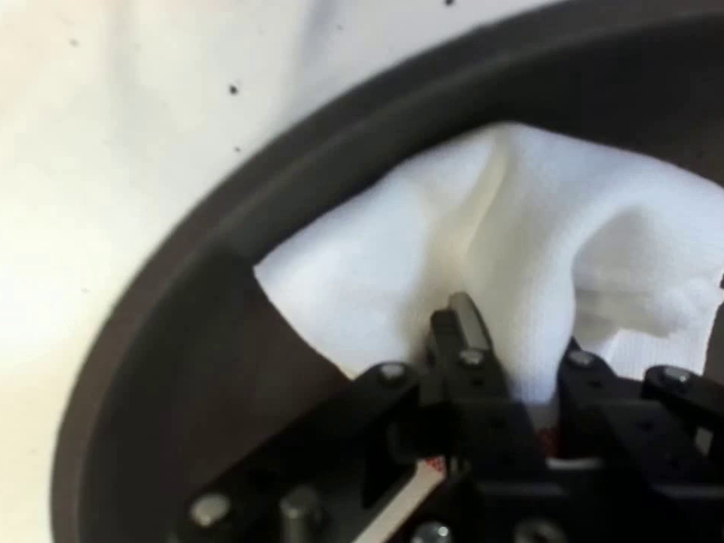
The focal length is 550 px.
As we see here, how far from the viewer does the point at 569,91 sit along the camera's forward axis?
0.469 ft

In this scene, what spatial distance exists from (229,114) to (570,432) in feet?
0.384

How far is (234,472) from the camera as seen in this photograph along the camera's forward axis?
0.298 ft

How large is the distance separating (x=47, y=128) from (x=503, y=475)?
146 millimetres

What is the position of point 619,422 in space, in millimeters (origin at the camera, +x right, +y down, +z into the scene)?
(46, 27, 97)

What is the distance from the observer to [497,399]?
0.104m

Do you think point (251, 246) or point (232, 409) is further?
point (232, 409)

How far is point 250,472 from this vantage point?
0.297ft

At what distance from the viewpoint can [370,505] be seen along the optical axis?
11.0cm

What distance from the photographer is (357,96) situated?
14.8cm

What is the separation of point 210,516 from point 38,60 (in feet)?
0.416

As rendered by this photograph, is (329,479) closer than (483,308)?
Yes

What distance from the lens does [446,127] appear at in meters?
0.151

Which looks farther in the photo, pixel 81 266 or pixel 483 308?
pixel 81 266

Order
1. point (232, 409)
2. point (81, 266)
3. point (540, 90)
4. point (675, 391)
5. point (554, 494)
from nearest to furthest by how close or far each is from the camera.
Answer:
point (554, 494) < point (675, 391) < point (540, 90) < point (81, 266) < point (232, 409)

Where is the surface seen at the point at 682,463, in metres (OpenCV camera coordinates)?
(0.052, 0.031, 0.087)

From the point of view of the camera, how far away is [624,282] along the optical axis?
0.141m

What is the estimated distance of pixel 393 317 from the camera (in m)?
0.158

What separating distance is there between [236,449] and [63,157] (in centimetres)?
11.2

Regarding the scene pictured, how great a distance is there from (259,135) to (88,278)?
0.072 meters

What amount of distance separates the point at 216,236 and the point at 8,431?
0.118m

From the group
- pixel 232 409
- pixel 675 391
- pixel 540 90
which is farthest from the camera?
pixel 232 409

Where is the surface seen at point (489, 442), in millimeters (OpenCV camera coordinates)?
(22, 29, 92)
